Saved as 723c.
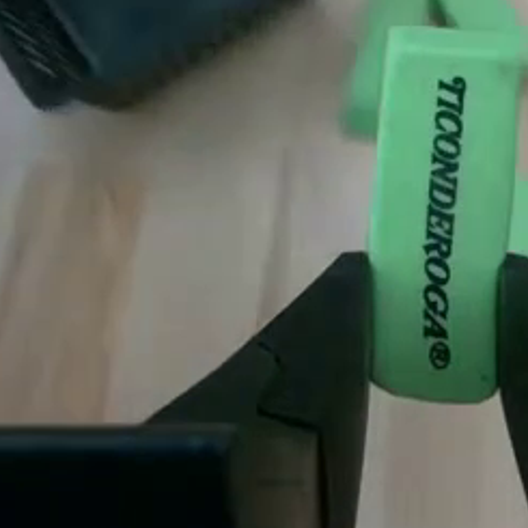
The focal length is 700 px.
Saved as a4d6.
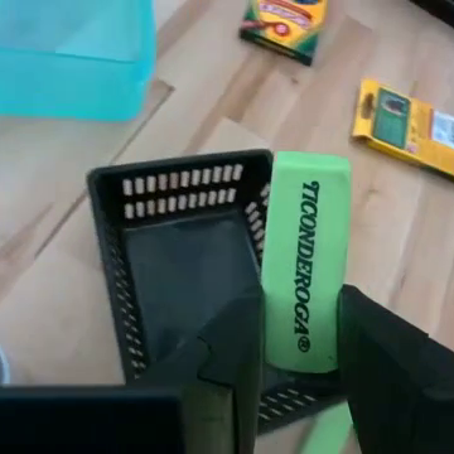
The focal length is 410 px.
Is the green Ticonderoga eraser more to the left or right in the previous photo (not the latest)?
right
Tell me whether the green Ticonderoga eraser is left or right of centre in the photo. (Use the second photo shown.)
right
